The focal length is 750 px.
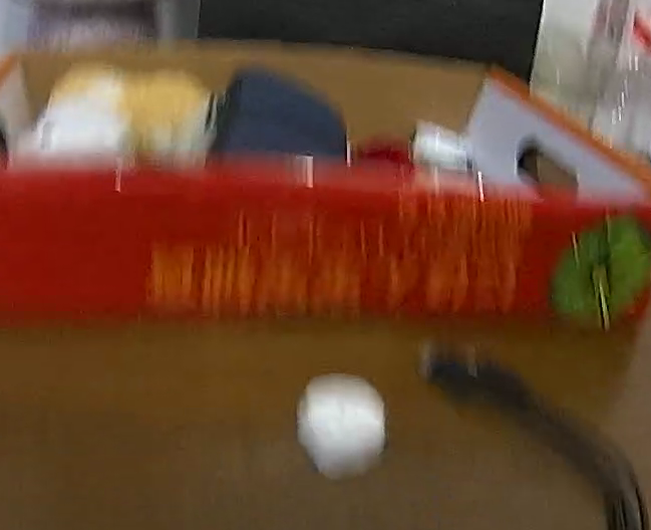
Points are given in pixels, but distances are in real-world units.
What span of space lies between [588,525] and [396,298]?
0.123m

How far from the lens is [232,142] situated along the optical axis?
1.094ft

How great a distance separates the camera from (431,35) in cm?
54.2

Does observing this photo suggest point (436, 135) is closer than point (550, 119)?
No

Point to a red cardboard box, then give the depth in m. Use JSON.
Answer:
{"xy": [288, 253], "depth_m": 0.288}

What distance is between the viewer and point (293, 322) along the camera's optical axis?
0.310m

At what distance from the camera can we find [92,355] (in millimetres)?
272

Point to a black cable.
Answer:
(568, 444)

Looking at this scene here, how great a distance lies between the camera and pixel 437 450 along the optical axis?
252mm

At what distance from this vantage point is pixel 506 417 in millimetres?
274

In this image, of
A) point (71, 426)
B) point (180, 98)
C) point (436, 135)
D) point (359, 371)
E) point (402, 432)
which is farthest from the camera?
point (436, 135)

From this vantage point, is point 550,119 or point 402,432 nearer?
point 402,432

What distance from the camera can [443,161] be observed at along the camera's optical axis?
1.600ft

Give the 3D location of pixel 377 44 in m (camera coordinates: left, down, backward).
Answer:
(-0.042, -0.165, -0.545)

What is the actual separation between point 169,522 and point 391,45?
42.8 cm

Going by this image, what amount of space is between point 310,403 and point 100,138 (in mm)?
192

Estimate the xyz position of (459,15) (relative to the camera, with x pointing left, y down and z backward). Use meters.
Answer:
(-0.104, -0.187, -0.535)

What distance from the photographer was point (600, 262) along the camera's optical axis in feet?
1.054

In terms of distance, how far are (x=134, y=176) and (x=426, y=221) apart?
0.112 m
